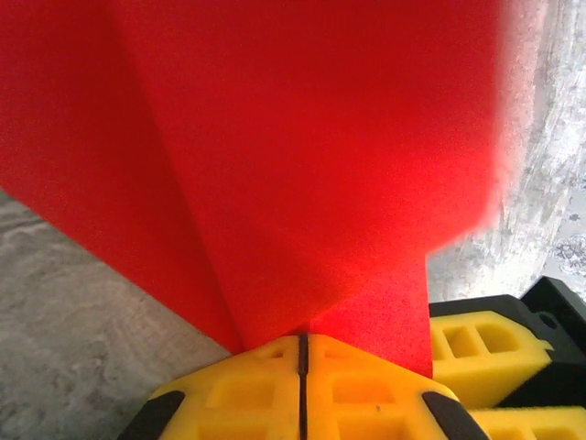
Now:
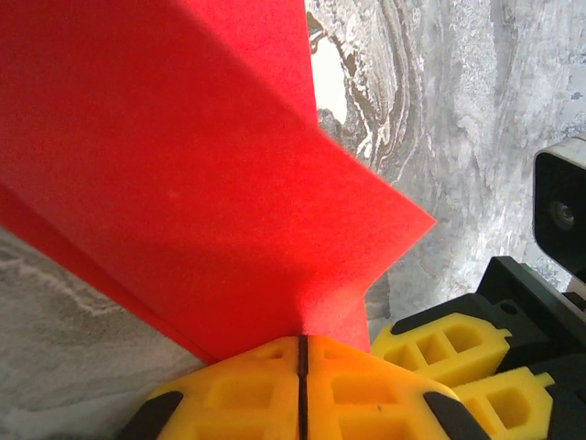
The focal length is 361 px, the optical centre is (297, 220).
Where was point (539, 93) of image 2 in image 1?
[567, 144]
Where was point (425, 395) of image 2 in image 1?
on the gripper
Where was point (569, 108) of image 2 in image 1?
out of view
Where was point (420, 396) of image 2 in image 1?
on the gripper
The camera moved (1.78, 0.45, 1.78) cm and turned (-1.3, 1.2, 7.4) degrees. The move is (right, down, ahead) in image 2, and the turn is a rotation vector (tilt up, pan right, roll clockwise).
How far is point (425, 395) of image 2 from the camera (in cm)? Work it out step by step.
Same point in image 1: it moves with the camera, so can't triangulate
Depth by eye ≈ 6.2 cm
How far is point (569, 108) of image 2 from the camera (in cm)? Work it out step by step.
Same point in image 1: out of view, so can't triangulate
Depth by eye ≈ 56.1 cm
